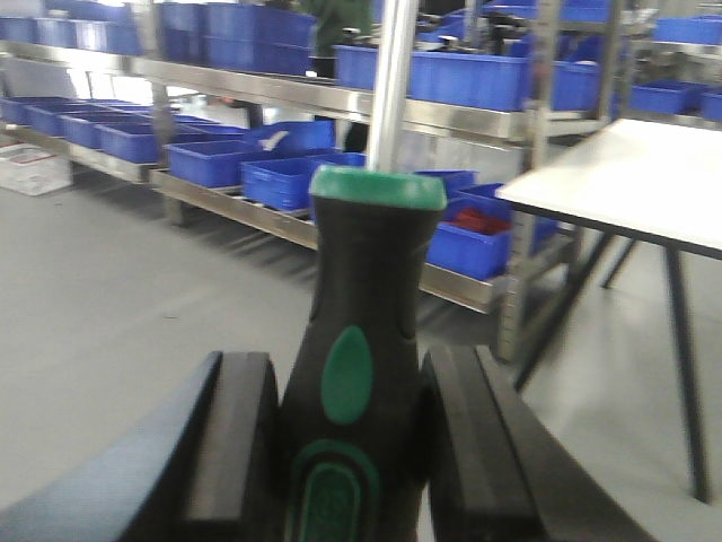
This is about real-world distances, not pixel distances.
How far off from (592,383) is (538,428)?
1.950 meters

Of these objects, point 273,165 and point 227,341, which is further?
point 273,165

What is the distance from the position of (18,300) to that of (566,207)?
2117 millimetres

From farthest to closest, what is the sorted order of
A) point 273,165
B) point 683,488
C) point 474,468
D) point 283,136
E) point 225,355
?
point 283,136
point 273,165
point 683,488
point 225,355
point 474,468

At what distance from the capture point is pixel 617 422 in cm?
167.4

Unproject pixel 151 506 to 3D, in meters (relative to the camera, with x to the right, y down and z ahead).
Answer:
(-0.024, 0.031, 0.067)

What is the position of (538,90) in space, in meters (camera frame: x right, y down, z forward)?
(0.524, -0.436, 1.559)

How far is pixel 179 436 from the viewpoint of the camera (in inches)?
3.25

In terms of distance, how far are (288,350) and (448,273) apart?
2.100ft

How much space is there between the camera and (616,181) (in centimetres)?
154.7

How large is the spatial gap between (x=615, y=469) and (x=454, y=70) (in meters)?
1.182

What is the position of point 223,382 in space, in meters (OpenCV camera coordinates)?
(-0.023, 0.025, 0.102)

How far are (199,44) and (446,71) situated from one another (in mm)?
1730

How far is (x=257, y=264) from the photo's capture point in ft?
8.490

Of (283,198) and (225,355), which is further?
(283,198)

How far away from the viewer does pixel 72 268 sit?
254.7cm

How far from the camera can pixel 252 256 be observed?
8.730 feet

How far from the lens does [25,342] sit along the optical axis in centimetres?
202.4

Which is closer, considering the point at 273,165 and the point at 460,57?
the point at 460,57

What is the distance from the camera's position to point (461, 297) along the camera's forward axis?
177.9 centimetres

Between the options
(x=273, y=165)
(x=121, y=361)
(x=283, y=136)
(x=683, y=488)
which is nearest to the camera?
(x=683, y=488)

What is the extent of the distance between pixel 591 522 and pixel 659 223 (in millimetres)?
1397

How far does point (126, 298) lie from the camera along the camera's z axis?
2.310 meters
